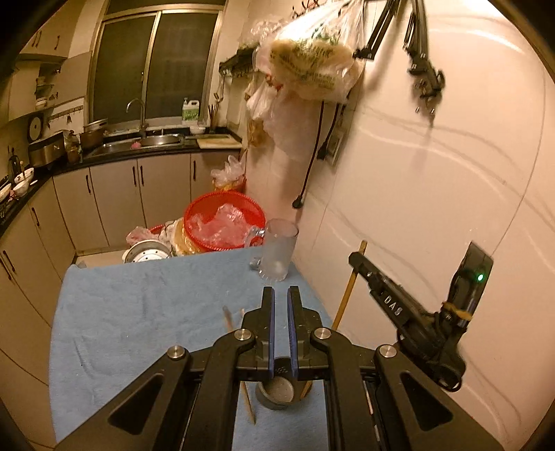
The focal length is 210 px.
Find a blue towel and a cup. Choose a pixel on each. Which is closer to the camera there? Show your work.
Blue towel: pixel (118, 317), depth ≈ 35.5 cm
Cup: pixel (280, 233), depth ≈ 47.9 cm
Comparison: 35.5 < 47.9
Answer: blue towel
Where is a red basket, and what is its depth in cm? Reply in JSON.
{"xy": [207, 204], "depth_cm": 90.5}
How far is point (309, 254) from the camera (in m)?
0.74
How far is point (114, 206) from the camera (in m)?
1.17
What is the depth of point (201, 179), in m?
1.35
